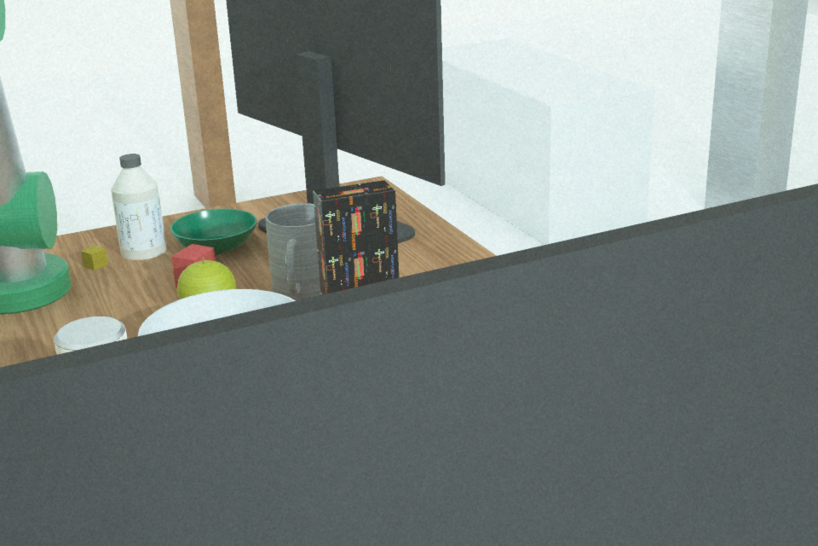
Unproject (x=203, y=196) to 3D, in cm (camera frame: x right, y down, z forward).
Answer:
(-69.4, -25.7, 356.1)

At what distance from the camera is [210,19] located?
327.6 centimetres

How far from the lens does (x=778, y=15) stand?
116.55 inches

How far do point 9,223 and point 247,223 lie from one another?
369 millimetres

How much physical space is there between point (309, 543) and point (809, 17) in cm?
615.9

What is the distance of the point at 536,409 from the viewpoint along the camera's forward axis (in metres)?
0.760

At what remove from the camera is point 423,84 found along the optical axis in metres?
1.379

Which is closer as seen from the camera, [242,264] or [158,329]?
[158,329]

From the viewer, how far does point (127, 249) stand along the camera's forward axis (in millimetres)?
1579

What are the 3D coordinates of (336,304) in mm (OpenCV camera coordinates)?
(-46, 19, 660)

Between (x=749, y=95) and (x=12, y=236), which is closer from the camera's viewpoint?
(x=12, y=236)

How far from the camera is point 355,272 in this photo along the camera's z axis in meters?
1.251

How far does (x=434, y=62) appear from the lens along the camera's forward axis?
1.348 meters

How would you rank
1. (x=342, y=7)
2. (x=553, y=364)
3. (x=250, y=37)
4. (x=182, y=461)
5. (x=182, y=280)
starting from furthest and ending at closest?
(x=250, y=37) > (x=342, y=7) > (x=182, y=280) > (x=553, y=364) > (x=182, y=461)

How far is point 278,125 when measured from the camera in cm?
169.4

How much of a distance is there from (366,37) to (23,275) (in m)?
0.569

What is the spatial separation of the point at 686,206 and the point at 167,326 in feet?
8.093
